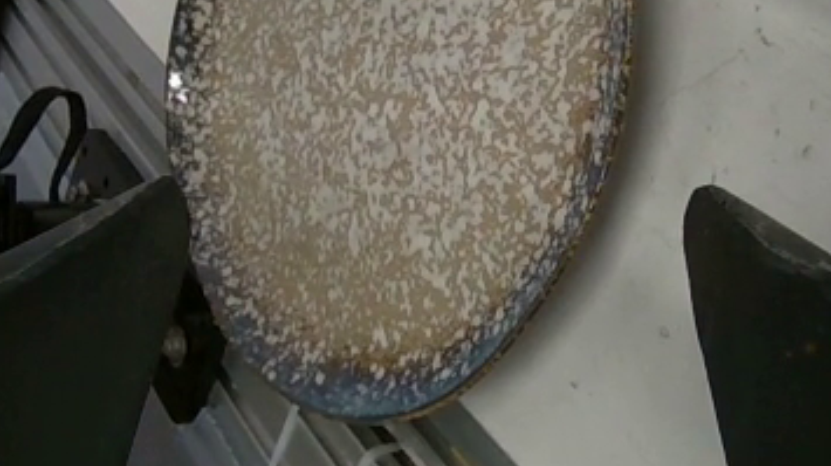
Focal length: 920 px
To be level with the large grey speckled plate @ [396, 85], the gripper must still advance 141 millimeters.
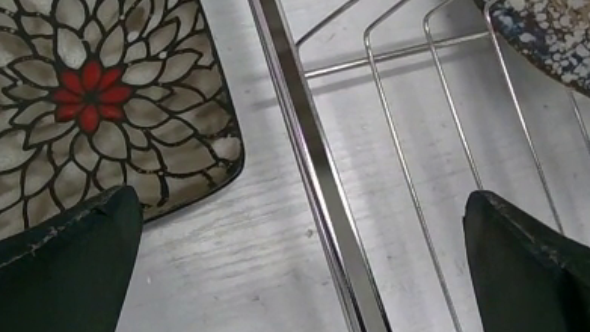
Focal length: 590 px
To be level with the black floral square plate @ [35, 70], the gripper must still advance 83 millimeters.
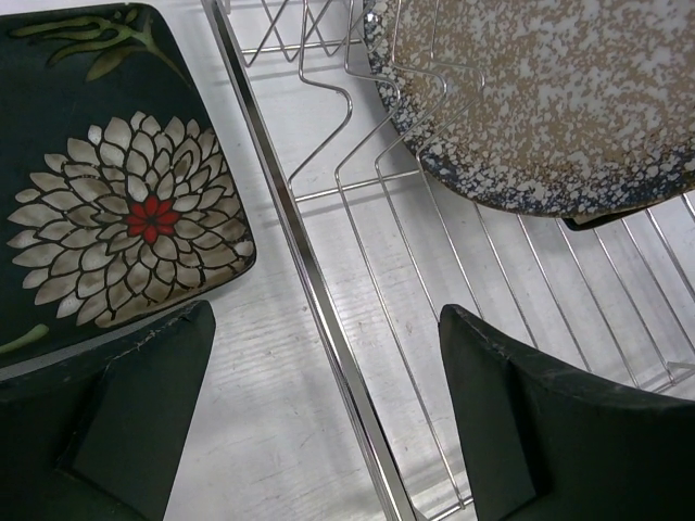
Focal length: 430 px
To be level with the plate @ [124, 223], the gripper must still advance 90 millimeters.
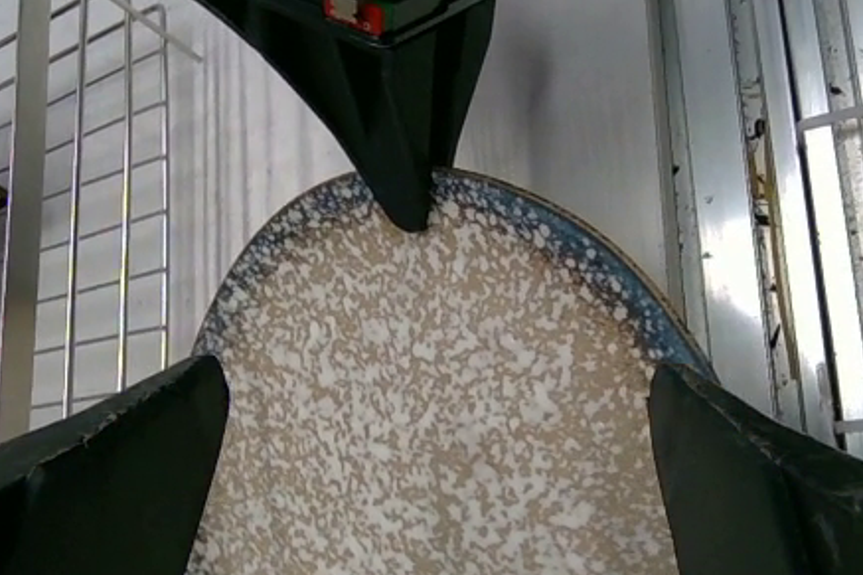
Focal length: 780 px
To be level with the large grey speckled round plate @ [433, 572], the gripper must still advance 23 millimeters.
